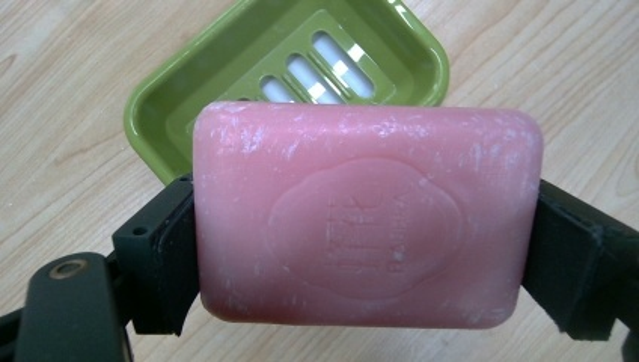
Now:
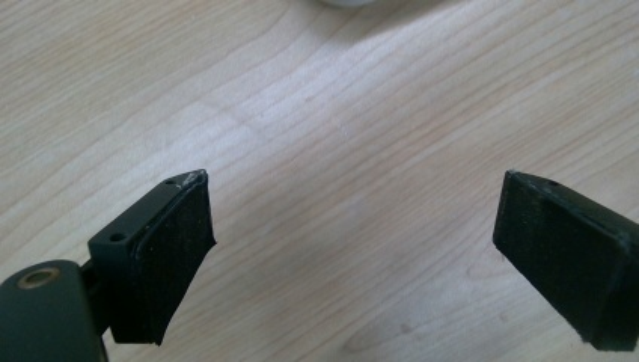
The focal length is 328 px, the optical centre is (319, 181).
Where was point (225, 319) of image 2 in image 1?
out of view
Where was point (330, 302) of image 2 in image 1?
out of view
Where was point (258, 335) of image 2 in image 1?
out of view
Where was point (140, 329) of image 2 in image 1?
on the gripper
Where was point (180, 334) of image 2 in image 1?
out of view
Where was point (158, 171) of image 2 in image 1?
out of view
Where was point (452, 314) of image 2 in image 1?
out of view
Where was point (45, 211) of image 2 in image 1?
out of view
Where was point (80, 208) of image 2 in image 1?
out of view
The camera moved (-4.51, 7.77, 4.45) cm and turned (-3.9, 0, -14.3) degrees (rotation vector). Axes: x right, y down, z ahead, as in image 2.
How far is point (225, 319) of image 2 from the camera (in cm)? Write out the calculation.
In image 1: out of view, so can't triangulate
Depth by eye ≈ 13.4 cm
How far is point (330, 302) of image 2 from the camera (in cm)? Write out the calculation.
In image 1: out of view, so can't triangulate
Depth by eye ≈ 13.4 cm
